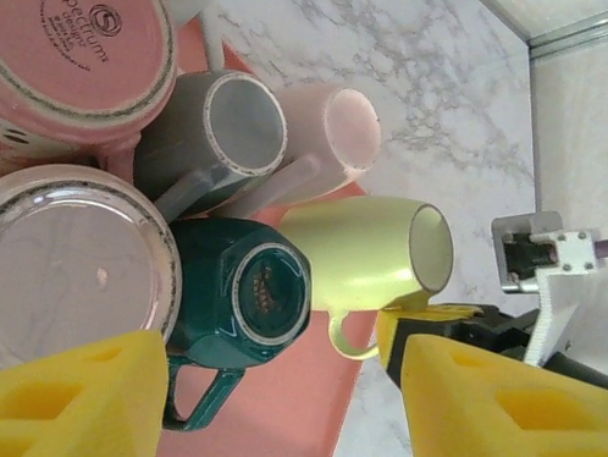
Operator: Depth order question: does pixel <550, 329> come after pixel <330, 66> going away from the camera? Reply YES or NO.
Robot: NO
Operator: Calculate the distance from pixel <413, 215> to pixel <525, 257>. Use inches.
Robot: 2.7
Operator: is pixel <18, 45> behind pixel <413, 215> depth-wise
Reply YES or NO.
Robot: NO
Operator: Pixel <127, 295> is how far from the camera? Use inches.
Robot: 6.7
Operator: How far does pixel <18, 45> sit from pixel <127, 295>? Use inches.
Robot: 3.6
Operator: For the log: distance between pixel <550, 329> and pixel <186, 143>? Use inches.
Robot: 7.7
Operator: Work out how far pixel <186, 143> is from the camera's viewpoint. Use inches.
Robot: 8.7
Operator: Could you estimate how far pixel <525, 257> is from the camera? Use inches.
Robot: 9.5
